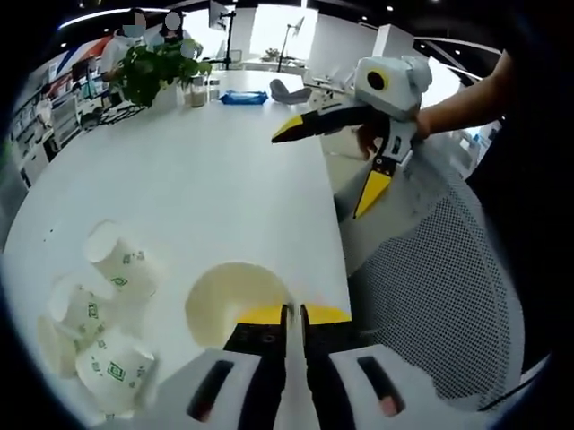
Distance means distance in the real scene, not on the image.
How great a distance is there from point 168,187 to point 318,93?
14.834 ft

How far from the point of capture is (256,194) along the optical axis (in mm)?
300

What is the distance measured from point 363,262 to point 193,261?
236mm

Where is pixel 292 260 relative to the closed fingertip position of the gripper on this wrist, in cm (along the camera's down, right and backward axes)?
(0.8, 0.4, -11.0)

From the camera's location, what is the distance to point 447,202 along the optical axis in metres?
0.18

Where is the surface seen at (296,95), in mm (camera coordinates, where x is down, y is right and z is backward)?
(-445, 17, -611)

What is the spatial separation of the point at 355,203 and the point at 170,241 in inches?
11.19

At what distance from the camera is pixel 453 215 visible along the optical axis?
6.71 inches

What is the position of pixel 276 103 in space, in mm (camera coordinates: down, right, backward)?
(-431, -59, -646)

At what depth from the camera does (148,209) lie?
0.24m

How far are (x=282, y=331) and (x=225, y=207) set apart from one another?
0.23 m

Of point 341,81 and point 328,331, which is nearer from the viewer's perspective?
point 328,331

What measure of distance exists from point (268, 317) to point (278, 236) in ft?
0.55

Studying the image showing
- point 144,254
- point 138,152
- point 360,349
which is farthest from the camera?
point 138,152

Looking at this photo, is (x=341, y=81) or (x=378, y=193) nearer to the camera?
(x=378, y=193)

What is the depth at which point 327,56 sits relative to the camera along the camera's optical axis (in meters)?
3.56

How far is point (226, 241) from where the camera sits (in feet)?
0.77

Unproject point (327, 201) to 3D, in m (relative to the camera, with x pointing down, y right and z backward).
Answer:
(-0.022, 0.061, -0.318)

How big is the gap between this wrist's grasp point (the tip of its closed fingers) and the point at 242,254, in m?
0.12

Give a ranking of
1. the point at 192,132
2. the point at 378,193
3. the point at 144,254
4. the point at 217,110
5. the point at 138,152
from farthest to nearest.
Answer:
1. the point at 217,110
2. the point at 192,132
3. the point at 138,152
4. the point at 144,254
5. the point at 378,193

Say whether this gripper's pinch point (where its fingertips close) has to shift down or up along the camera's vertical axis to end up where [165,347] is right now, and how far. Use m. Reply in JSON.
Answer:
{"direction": "down", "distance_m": 0.092}

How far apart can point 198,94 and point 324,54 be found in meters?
4.86

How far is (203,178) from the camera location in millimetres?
306

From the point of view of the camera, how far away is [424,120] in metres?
0.19

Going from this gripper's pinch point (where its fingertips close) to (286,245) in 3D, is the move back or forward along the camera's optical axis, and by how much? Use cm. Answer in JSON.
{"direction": "forward", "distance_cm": 12.3}

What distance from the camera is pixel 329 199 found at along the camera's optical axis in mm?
321

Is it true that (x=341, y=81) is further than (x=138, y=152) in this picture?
Yes
